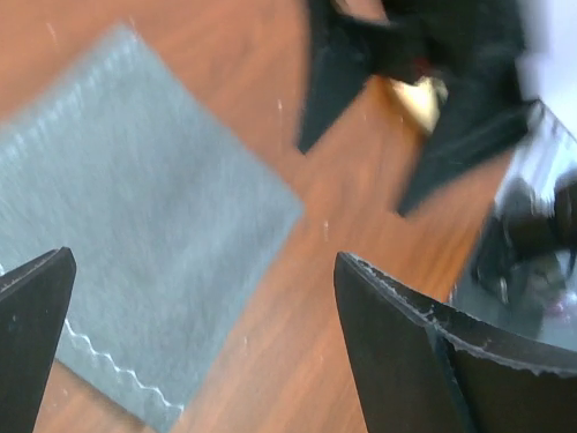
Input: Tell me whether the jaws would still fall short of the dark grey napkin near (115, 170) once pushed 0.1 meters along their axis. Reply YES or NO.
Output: YES
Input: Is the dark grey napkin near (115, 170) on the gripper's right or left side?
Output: left
